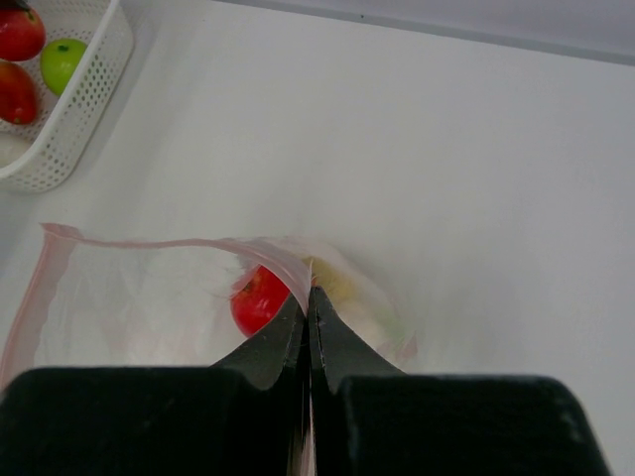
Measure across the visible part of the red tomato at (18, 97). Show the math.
True size ≈ 8.2 cm
Edges: (18, 65), (18, 123)
Apparent size = 123 − 65 = 58 px
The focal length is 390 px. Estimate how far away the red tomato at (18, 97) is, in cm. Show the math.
Depth = focal length × true size / apparent size = 390 × 8.2 / 58 = 55.1 cm
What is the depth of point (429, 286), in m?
0.430
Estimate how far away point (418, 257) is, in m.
0.442
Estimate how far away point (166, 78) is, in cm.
57.5
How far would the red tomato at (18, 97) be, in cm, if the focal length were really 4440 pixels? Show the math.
Depth = focal length × true size / apparent size = 4440 × 8.2 / 58 = 627.7 cm
